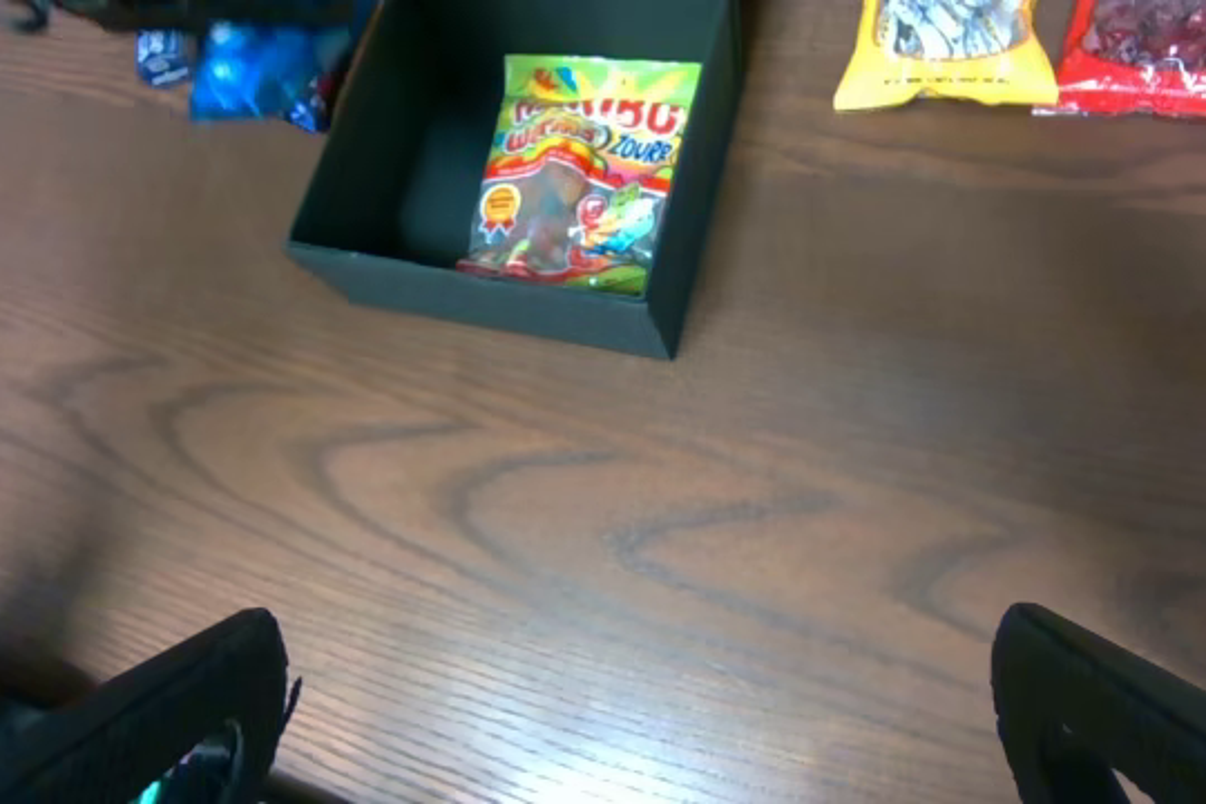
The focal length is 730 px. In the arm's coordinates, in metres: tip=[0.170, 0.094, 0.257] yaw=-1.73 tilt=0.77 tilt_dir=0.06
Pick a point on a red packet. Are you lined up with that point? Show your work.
Red packet: pixel (1166, 56)
Going straight down, the gripper lands at: (744, 643)
Gap right in the picture ~ 0.226 m
Gap up in the picture ~ 0.282 m
Picture right, in the arm's axes = (cos(yaw), sin(yaw)) = (cos(-1.73), sin(-1.73)) = (-0.159, -0.987)
Picture up, in the arm's axes = (-sin(yaw), cos(yaw)) = (0.987, -0.159)
Move = gap right * picture right + gap up * picture up = 0.226 * (-0.159, -0.987) + 0.282 * (0.987, -0.159) = (0.242, -0.268) m
Goal = tip + move = (0.170, 0.094) + (0.242, -0.268) = (0.412, -0.174) m
Length of the move = sqrt(0.242**2 + (-0.268)**2) = 0.361 m
Lined up (within 0.02 m)? 0.361 >= 0.02, so no
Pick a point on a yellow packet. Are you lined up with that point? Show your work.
Yellow packet: pixel (943, 48)
Going straight down, the gripper lands at: (744, 643)
Gap right in the picture ~ 0.121 m
Gap up in the picture ~ 0.304 m
Picture right, in the arm's axes = (cos(yaw), sin(yaw)) = (cos(-1.73), sin(-1.73)) = (-0.159, -0.987)
Picture up, in the arm's axes = (-sin(yaw), cos(yaw)) = (0.987, -0.159)
Move = gap right * picture right + gap up * picture up = 0.121 * (-0.159, -0.987) + 0.304 * (0.987, -0.159) = (0.281, -0.168) m
Goal = tip + move = (0.170, 0.094) + (0.281, -0.168) = (0.451, -0.074) m
Length of the move = sqrt(0.281**2 + (-0.168)**2) = 0.327 m
Lined up (within 0.02 m)? 0.327 >= 0.02, so no
